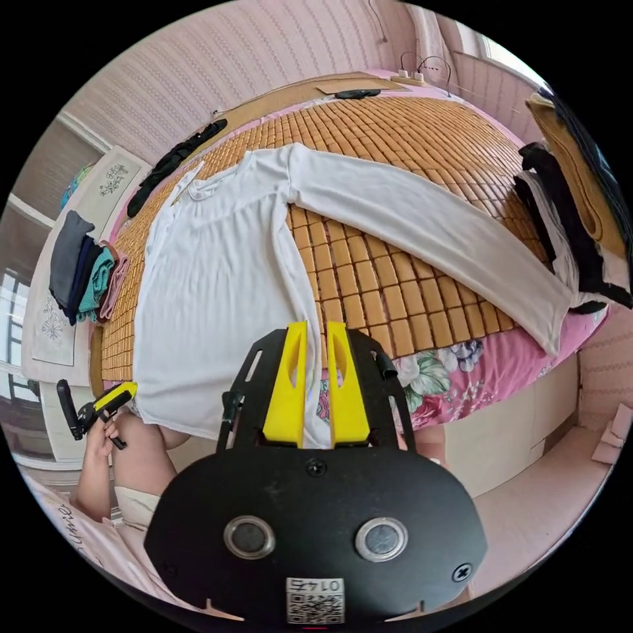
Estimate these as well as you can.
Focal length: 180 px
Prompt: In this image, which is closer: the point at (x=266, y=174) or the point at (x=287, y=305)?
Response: The point at (x=287, y=305)

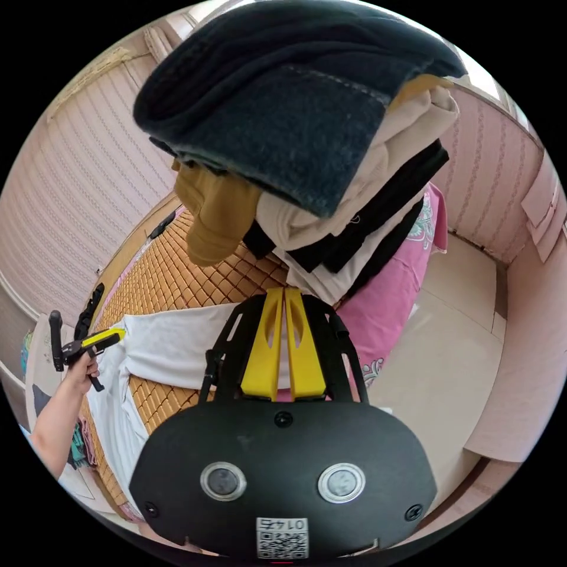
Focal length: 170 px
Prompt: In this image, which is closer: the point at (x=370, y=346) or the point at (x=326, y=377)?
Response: The point at (x=326, y=377)

